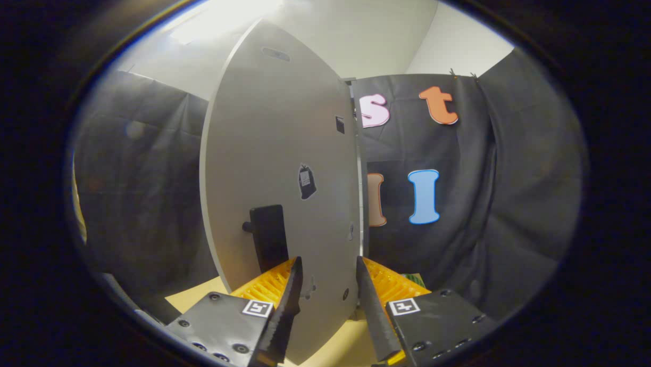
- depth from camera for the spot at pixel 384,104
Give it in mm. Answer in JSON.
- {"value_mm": 837}
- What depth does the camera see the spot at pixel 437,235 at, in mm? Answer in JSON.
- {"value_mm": 738}
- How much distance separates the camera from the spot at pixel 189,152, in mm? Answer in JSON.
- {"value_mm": 757}
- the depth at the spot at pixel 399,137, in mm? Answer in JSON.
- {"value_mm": 813}
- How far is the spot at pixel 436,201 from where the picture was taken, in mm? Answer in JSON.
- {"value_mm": 744}
